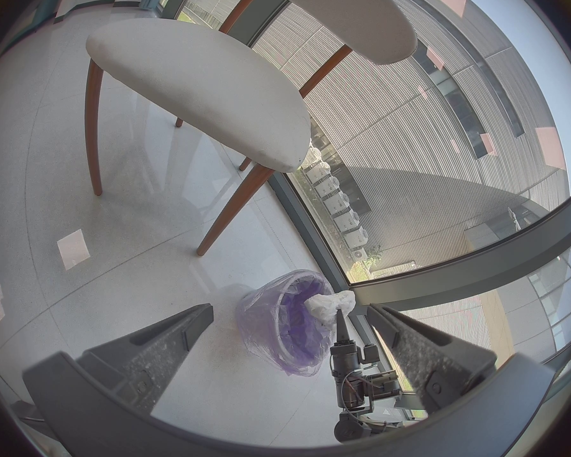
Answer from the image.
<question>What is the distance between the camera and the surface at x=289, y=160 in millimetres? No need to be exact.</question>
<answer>185</answer>
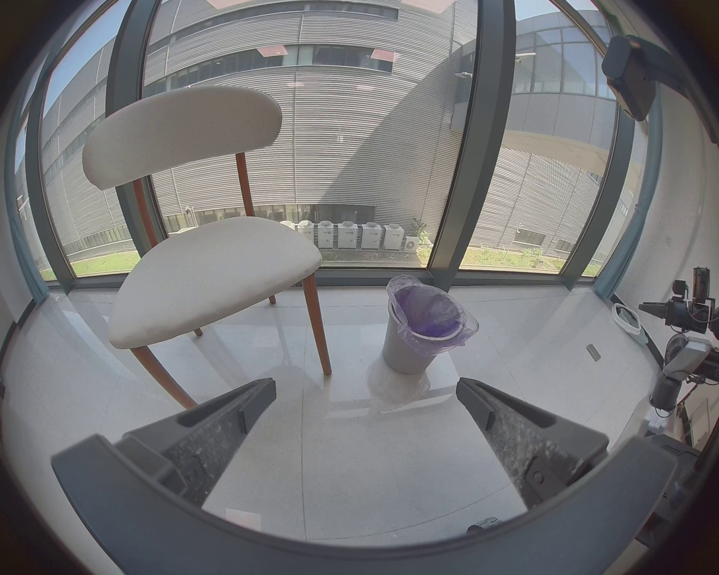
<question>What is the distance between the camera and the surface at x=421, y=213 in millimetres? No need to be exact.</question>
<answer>820</answer>
